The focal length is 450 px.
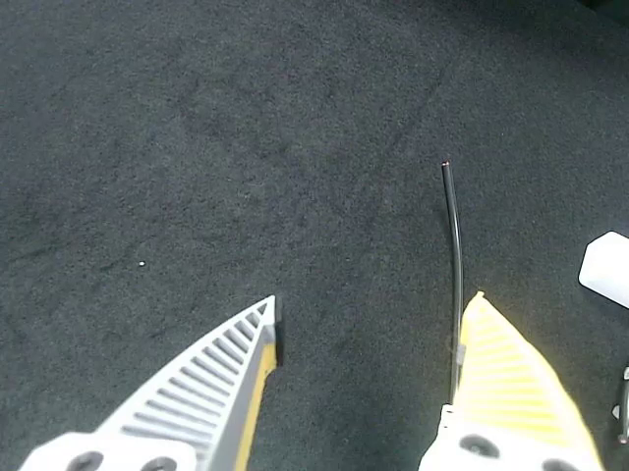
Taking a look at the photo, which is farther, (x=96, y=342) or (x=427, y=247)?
(x=427, y=247)

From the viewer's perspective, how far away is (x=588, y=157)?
0.288m

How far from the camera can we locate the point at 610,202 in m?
0.276

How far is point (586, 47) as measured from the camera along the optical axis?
332 mm

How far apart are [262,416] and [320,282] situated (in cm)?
6.8

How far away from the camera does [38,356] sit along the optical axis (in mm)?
191

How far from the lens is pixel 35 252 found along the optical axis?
0.208 meters

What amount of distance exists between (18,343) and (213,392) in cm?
14.6

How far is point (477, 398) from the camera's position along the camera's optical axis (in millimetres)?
92

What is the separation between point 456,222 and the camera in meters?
0.251

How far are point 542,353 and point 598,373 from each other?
0.031 m

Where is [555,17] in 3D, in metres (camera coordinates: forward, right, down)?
(0.340, 0.191, -0.163)

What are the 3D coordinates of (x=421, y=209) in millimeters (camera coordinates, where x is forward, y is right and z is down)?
(251, 66, -12)

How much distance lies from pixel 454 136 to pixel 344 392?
0.168 m

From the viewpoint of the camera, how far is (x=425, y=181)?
260mm

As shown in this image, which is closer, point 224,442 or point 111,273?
point 224,442

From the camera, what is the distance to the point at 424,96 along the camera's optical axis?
28.6cm

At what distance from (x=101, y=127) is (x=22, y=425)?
0.481 feet

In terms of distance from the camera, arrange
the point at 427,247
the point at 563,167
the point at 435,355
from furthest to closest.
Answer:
the point at 563,167, the point at 427,247, the point at 435,355

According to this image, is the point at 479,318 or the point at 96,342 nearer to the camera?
the point at 479,318

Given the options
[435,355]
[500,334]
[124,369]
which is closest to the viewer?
[500,334]

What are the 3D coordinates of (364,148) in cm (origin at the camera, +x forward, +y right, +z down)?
(26.2, 3.5, -4.8)

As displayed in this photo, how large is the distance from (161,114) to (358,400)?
182 mm
